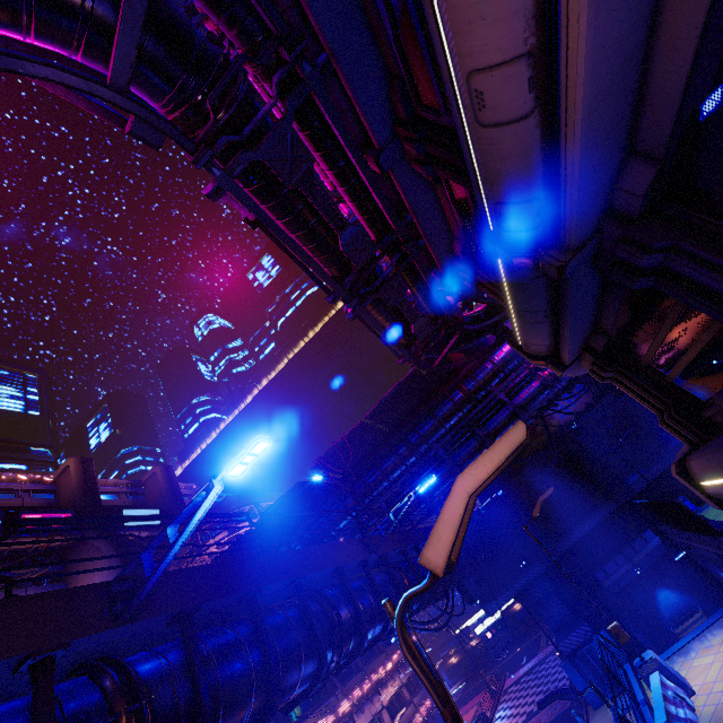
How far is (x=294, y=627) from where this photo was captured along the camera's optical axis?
763 cm

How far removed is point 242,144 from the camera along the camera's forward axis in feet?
20.9

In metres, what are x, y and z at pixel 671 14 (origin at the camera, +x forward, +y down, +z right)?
(2.93, -2.82, 2.51)

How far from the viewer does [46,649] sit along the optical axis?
14.0 feet

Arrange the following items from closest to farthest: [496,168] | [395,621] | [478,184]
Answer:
[395,621]
[496,168]
[478,184]

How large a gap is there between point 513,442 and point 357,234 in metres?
6.89

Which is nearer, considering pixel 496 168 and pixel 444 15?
pixel 444 15

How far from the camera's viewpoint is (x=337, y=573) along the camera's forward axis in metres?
10.0

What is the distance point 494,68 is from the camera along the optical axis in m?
3.33

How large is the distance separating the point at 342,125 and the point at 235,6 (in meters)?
2.21

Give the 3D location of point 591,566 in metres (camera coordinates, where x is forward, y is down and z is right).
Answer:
(26.41, 14.98, 16.79)

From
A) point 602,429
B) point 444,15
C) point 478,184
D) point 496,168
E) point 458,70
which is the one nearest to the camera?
point 444,15

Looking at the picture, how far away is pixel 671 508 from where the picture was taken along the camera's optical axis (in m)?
18.1

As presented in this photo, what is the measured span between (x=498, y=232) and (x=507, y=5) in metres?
2.96

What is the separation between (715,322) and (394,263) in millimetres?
6615

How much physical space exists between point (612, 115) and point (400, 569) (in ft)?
45.2

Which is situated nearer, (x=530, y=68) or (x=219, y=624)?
(x=530, y=68)

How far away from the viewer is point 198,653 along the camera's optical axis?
564 centimetres

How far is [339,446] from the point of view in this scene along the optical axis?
21.2m

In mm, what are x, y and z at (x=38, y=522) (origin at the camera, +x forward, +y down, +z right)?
(5426, 2416, -4841)

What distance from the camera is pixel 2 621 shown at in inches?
164

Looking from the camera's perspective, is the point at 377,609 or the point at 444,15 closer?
the point at 444,15

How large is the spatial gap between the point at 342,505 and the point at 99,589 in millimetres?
20121
